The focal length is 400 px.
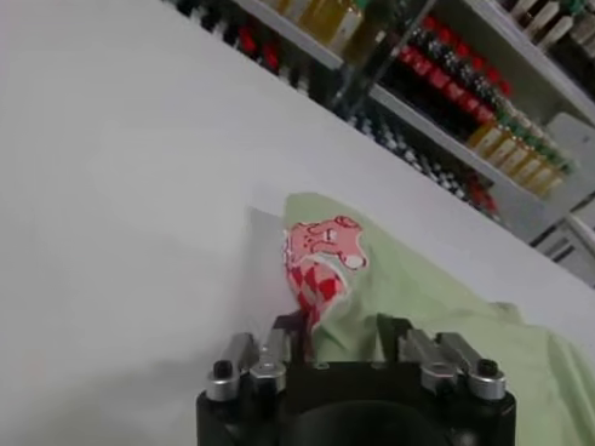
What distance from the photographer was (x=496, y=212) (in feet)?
5.173

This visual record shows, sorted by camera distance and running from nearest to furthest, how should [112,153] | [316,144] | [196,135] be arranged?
[112,153] → [196,135] → [316,144]

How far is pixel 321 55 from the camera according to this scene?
1.153 metres

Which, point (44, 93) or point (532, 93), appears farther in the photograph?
point (532, 93)

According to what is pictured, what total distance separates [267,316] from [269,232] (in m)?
0.071

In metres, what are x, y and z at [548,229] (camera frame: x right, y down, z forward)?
(0.958, 0.025, 1.470)

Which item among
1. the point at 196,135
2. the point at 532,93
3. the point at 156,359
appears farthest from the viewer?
the point at 532,93

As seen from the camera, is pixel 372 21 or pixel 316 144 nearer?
pixel 316 144

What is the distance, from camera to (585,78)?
1295mm

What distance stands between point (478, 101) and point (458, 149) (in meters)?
0.165

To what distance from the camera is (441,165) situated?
5.339 feet

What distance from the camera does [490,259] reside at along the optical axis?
50.7 cm

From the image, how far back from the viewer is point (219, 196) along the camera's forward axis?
10.66 inches

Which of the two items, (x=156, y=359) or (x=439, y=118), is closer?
(x=156, y=359)

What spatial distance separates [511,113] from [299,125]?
1.166 m

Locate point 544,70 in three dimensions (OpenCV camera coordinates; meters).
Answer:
(0.789, -0.485, 1.234)

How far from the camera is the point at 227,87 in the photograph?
0.392 m

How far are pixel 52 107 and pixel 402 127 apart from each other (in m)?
1.464

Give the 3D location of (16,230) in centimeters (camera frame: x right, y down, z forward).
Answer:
(-11.9, 0.3, 17.5)

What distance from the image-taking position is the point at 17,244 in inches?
6.74

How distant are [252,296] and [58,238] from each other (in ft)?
0.325

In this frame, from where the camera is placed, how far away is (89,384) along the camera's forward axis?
0.150m

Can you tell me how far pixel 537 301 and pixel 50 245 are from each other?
0.547 metres
